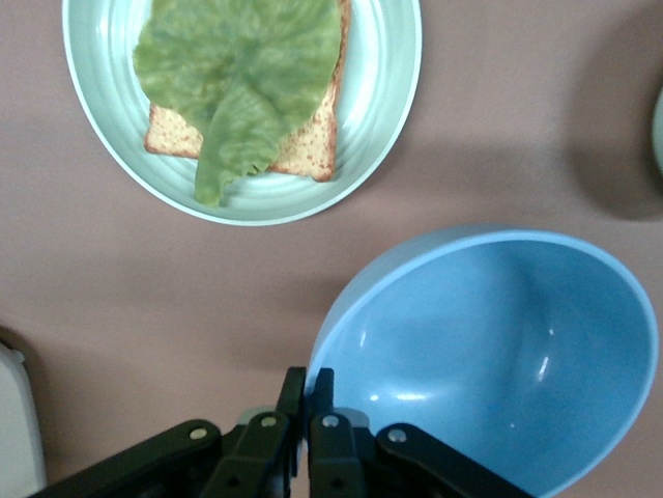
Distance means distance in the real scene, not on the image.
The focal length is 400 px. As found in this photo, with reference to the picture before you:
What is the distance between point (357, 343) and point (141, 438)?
9.83 inches

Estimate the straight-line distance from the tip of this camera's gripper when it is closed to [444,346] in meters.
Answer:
0.074

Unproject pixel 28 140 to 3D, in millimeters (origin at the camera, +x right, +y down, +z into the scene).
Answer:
(-204, -75, 265)

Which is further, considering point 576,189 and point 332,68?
point 576,189

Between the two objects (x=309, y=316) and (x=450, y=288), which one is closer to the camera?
(x=450, y=288)

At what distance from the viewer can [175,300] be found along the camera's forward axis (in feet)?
0.971

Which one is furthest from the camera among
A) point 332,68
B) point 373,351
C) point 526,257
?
point 332,68

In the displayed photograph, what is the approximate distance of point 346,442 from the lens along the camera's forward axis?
10.6cm

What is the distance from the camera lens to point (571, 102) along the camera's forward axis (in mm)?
251

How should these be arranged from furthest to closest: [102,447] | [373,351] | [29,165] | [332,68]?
[102,447] → [29,165] → [332,68] → [373,351]

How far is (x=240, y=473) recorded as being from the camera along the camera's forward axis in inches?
3.48

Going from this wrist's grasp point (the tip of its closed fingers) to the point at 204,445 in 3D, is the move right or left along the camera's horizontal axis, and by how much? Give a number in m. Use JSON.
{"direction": "left", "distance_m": 0.025}

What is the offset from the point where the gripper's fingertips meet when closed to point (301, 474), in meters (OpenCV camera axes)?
(-0.017, 0.123, 0.170)

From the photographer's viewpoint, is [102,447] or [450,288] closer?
[450,288]

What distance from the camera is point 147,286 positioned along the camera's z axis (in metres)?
0.293

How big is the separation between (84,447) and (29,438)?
4.4cm

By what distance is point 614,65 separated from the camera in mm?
244

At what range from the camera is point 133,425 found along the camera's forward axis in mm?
328

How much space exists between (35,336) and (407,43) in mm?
337

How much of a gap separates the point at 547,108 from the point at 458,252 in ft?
0.486

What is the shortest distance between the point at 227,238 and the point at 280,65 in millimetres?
121

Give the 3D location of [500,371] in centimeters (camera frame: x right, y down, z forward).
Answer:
(8.1, 5.8, 19.6)

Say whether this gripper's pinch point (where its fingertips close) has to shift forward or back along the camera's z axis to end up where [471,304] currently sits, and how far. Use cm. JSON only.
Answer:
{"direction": "forward", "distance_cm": 2.4}

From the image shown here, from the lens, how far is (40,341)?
0.308 meters

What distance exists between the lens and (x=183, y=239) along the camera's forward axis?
0.283 metres

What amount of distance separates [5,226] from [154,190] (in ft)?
0.431

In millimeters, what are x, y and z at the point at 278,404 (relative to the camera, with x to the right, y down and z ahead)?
(-19, 50, 133)
